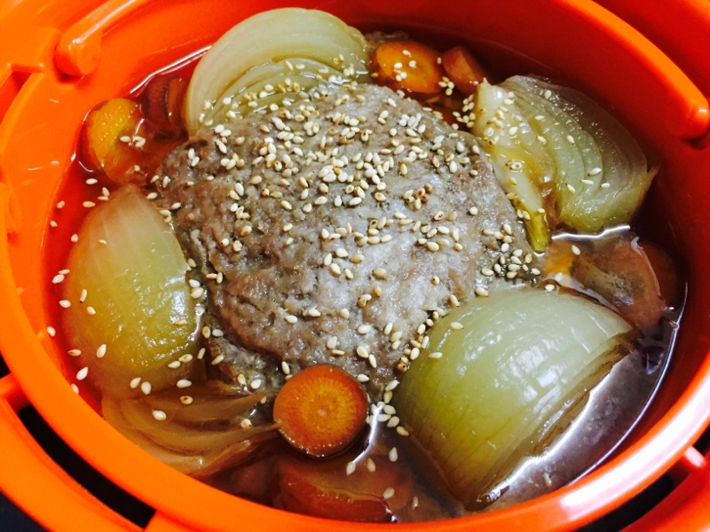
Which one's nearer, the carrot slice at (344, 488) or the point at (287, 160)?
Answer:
the carrot slice at (344, 488)
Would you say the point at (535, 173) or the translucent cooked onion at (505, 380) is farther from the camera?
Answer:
the point at (535, 173)
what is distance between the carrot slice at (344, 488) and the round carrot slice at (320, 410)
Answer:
2.0 cm
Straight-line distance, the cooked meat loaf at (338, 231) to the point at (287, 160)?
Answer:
2.9 cm
